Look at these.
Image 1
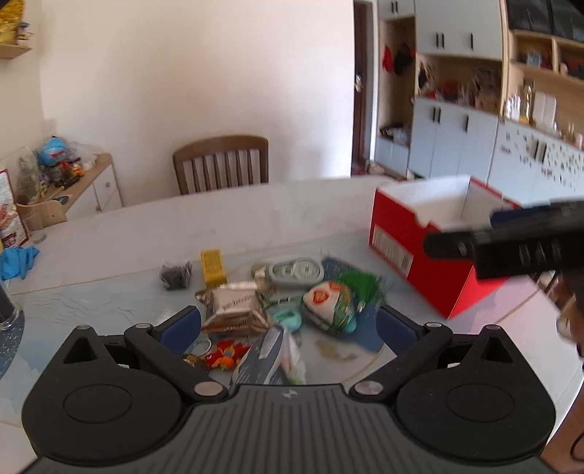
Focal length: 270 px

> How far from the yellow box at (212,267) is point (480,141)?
225.3 cm
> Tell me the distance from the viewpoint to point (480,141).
168.6 cm
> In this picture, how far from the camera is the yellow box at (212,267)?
38.8 cm
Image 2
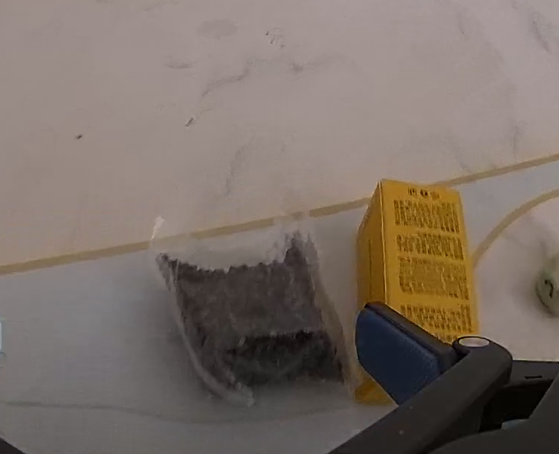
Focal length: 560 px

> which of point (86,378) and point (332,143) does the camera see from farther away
Point (332,143)
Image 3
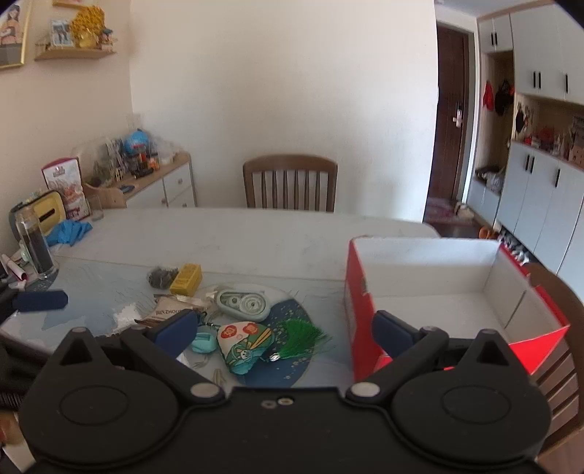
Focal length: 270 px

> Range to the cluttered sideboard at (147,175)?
110.7 cm
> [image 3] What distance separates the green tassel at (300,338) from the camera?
36.6 cm
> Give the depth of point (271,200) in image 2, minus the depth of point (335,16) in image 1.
-82.2 cm
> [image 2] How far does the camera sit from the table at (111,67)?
26.4 cm
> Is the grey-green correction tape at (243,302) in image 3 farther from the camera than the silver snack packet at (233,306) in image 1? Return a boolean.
True
